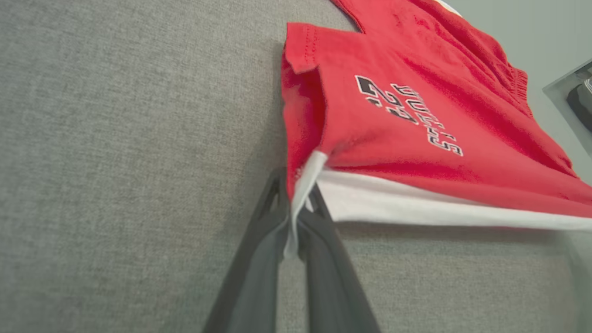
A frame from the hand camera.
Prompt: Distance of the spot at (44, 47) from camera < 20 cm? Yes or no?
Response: yes

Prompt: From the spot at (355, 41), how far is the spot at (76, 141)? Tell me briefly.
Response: Just about 18.1 cm.

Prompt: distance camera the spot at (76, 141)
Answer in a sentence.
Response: The depth is 10.2 cm.

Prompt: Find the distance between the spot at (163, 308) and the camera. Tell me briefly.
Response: 9.9 cm.

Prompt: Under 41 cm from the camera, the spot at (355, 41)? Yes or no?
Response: yes

